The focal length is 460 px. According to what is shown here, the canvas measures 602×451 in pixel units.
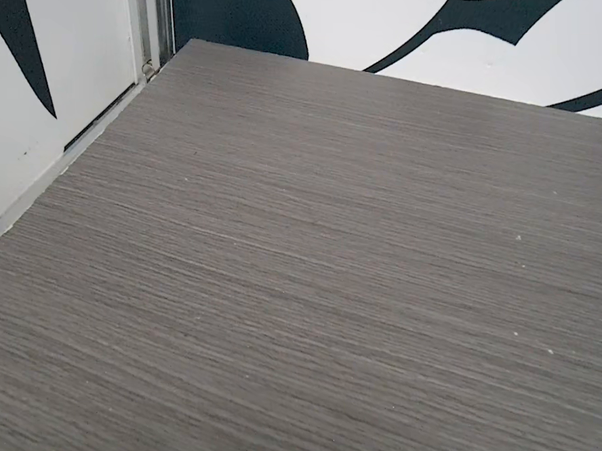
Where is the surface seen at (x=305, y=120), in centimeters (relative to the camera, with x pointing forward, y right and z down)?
(35.9, 0.0, -7.3)

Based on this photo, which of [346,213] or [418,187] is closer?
[346,213]

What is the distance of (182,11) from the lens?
1.503ft

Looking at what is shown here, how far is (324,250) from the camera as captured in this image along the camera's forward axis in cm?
26.3

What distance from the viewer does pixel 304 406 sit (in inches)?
7.49

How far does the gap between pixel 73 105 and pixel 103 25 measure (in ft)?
0.243

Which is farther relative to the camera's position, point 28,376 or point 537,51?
point 537,51

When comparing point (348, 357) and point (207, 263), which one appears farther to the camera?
point (207, 263)

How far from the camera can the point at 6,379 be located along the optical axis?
0.573 ft

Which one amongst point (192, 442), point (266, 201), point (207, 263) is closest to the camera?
point (192, 442)

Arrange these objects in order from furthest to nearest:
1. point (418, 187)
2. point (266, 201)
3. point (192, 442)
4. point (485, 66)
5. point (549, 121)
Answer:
point (485, 66), point (549, 121), point (418, 187), point (266, 201), point (192, 442)

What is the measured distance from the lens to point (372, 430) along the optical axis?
18.8cm

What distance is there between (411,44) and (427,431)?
1.092 feet

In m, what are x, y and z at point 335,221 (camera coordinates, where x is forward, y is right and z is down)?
(0.283, 0.019, -0.001)

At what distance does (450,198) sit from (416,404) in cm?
14.7

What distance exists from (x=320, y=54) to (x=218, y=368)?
33.5cm

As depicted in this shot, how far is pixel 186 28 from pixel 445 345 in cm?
38.6

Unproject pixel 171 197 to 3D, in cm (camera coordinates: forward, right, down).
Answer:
(27.8, -8.1, -1.6)

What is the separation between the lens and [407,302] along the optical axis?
9.54 inches

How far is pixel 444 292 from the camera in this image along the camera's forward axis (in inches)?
9.89

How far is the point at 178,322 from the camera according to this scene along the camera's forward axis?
8.32 inches

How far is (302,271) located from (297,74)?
0.708 feet

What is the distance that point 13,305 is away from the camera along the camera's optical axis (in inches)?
7.96
